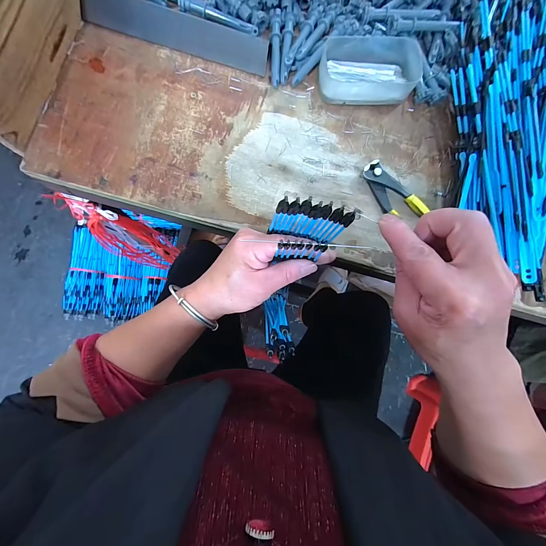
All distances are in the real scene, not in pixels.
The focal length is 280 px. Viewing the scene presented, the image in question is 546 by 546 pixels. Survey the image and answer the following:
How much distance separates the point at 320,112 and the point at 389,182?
126mm

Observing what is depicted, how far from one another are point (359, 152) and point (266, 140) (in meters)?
0.118

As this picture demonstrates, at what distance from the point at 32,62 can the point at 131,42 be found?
0.115 metres

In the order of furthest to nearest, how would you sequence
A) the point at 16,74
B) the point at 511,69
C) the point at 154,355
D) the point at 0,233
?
the point at 0,233 → the point at 511,69 → the point at 16,74 → the point at 154,355

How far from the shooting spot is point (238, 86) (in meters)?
0.356

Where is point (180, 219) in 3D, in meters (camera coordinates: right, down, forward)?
(-0.110, -0.064, 0.334)

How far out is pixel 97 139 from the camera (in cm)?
32.7

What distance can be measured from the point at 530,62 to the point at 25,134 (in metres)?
0.585

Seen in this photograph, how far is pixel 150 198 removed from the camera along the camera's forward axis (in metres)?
0.323

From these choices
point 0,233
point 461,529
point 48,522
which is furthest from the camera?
point 0,233

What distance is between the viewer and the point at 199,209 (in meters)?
0.326

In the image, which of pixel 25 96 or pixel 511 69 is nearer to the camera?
pixel 25 96

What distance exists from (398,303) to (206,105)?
0.320m

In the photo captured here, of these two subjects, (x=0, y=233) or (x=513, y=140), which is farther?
(x=0, y=233)

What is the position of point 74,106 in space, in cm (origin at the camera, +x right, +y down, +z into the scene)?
(-23.3, -19.6, 33.2)

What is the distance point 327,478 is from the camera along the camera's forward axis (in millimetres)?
185

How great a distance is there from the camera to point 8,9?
26.0cm

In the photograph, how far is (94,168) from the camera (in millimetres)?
322

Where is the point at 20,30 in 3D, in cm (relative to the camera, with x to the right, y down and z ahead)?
(-24.6, -23.6, 27.5)

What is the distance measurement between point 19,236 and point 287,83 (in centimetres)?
121.2

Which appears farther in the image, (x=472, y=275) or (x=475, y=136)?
(x=475, y=136)

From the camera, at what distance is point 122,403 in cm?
25.0

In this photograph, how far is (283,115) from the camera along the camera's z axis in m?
0.356
